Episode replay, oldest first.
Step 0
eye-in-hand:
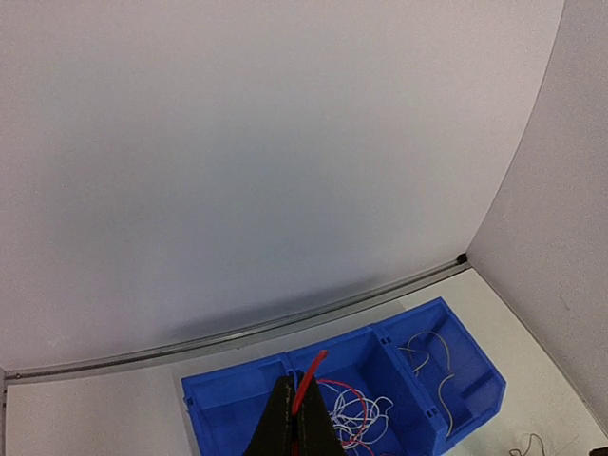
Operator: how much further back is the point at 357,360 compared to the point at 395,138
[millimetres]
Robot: 73 millimeters
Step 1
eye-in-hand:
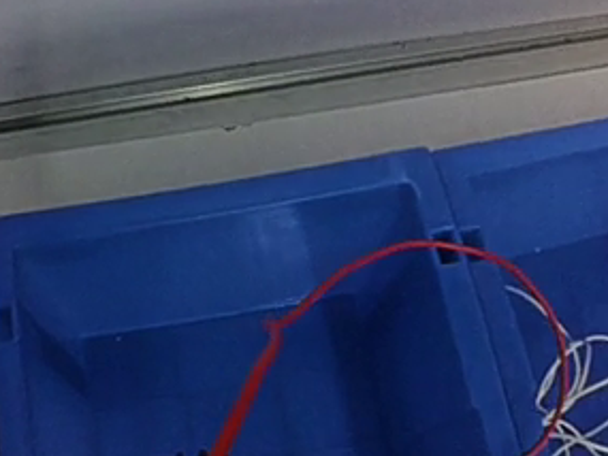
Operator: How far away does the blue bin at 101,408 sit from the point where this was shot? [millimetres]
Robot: 305 millimeters
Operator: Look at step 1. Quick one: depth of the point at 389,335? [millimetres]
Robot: 295 millimeters
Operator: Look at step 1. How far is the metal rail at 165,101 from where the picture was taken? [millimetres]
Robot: 399 millimeters
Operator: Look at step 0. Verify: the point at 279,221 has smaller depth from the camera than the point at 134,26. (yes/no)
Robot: no
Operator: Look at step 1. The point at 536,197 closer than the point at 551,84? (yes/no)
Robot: yes
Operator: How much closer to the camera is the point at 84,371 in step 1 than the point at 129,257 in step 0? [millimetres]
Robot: 96 millimeters
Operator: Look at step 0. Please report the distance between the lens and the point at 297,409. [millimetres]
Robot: 75 millimeters
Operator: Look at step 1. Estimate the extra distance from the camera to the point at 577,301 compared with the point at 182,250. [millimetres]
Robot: 104 millimeters
